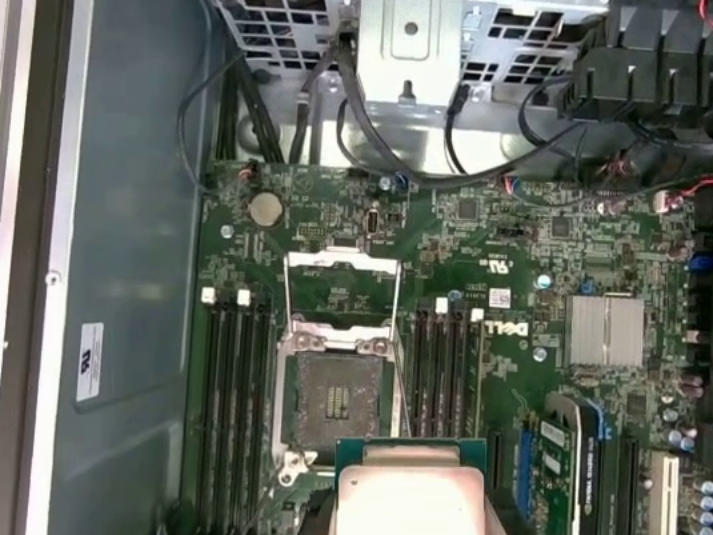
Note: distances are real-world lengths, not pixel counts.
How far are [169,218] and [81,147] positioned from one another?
0.101m

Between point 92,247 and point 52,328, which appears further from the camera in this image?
point 92,247

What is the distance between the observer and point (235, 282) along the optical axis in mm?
325

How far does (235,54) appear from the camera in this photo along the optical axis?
0.325 meters

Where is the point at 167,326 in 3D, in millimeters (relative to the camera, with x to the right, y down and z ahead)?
(-102, 32, 289)

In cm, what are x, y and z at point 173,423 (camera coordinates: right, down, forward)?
(-10.6, 9.1, 30.8)

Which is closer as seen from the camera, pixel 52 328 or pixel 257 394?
pixel 52 328

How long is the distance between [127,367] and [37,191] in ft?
0.319

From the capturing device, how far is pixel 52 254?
0.176 m

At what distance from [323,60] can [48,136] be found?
7.30 inches

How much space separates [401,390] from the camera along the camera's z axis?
31.0cm

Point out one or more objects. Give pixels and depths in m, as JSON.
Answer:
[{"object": "open socket", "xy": [339, 396], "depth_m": 0.314}, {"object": "cpu", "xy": [408, 519], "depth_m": 0.141}]

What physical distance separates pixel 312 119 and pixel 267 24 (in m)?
0.068

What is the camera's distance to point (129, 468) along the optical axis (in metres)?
0.254

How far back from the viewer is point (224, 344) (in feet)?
1.044

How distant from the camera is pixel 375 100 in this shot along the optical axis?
25.0 cm

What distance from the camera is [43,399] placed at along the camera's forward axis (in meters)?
0.172

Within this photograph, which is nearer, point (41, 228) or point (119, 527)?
point (41, 228)
